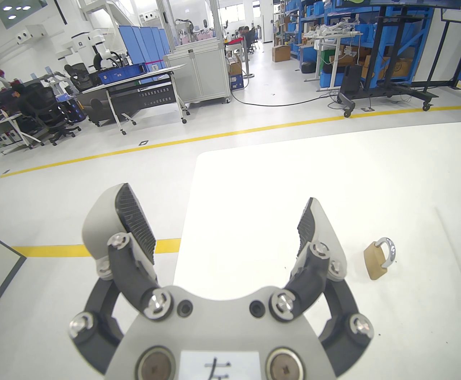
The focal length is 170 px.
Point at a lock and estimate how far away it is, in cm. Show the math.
Pixel: (376, 264)
Endpoints: (375, 241), (385, 272)
Span in pixels = sqrt((385 - 375)^2 + (272 - 241)^2) = 33 px
Physical span ≈ 4.3 cm
Depth = focal length * physical span / span in pixels = 170 * 4.3 / 33 = 22.2 cm
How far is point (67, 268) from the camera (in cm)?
115.3
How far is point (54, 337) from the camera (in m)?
0.850
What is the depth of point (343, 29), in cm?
215.7
